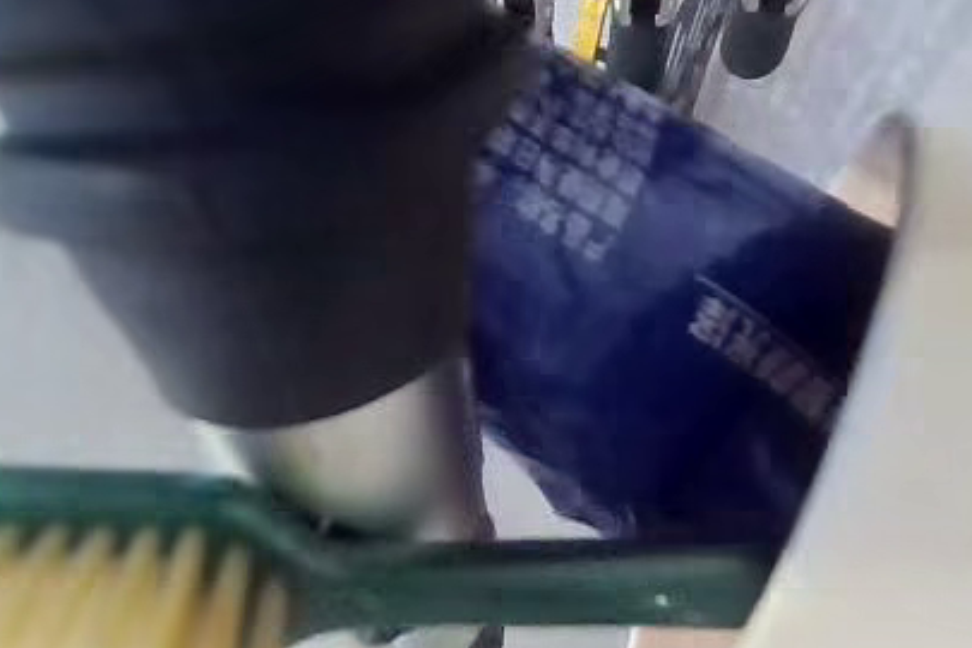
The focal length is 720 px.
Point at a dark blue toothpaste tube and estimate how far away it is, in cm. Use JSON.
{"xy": [666, 296], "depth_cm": 9.3}
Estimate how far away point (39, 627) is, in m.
0.061
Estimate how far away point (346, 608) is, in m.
0.073
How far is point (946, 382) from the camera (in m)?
0.067
